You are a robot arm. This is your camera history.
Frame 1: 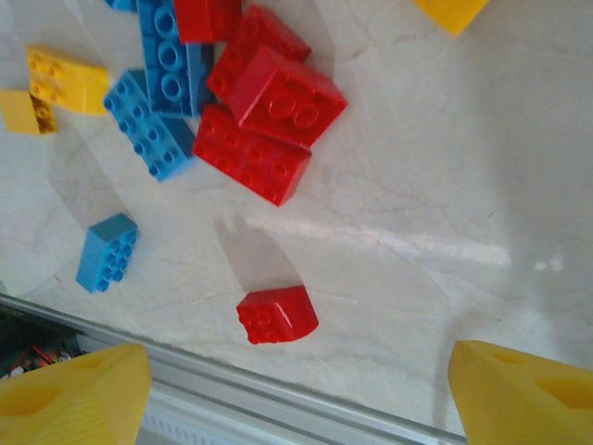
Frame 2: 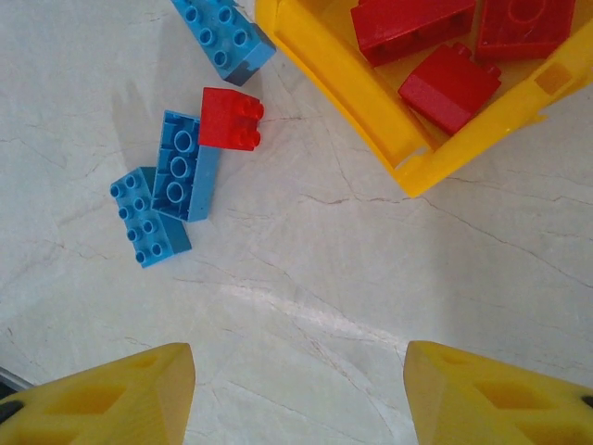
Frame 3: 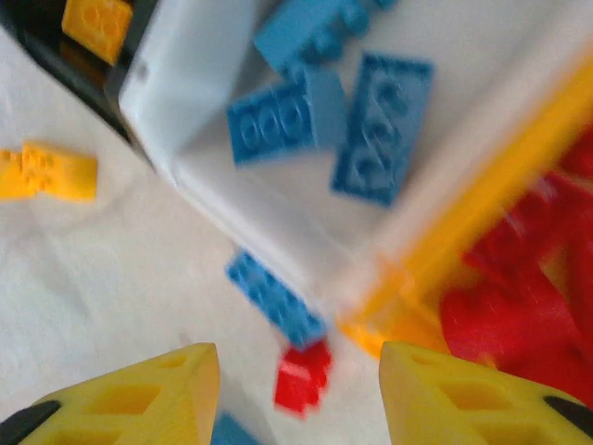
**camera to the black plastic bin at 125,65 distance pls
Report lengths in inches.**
5.6 in

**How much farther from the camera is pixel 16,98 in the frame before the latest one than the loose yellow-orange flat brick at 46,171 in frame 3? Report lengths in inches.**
2.2 in

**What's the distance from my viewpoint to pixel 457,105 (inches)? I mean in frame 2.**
5.9 in

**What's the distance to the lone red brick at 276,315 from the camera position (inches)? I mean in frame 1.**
9.5 in

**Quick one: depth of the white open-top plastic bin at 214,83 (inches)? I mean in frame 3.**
6.7 in

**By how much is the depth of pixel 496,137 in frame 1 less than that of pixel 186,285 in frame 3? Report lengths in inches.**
3.3 in

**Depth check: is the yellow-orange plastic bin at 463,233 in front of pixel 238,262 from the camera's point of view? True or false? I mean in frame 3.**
true

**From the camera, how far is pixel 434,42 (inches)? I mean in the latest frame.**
6.5 in

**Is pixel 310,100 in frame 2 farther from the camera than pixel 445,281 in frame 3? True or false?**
true

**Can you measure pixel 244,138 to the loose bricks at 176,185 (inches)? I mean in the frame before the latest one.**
2.3 in

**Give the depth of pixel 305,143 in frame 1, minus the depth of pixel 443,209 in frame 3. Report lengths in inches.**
3.3 in

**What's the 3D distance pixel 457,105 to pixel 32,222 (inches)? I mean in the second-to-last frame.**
13.7 in

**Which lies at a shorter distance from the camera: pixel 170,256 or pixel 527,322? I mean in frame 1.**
pixel 527,322

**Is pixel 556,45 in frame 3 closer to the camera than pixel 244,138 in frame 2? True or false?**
true

